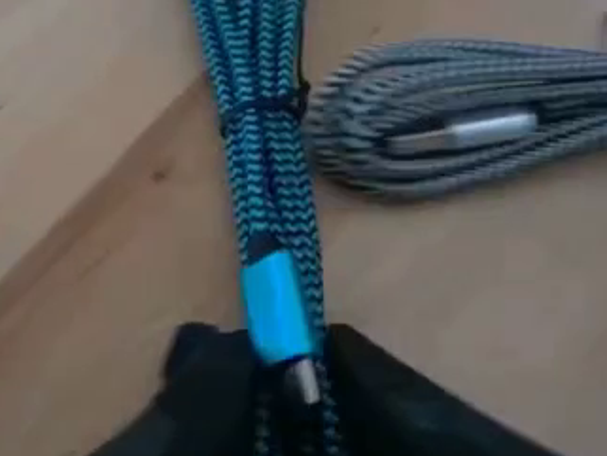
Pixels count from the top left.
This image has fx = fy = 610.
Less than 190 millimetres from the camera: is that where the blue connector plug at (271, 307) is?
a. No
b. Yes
b
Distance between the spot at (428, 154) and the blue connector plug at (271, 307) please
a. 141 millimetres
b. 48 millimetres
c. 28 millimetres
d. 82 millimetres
b
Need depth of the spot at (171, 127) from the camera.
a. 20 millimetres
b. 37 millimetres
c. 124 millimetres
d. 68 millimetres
c
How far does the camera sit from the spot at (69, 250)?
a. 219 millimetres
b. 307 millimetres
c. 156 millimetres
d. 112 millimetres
d
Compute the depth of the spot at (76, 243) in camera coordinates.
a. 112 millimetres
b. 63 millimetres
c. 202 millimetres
a
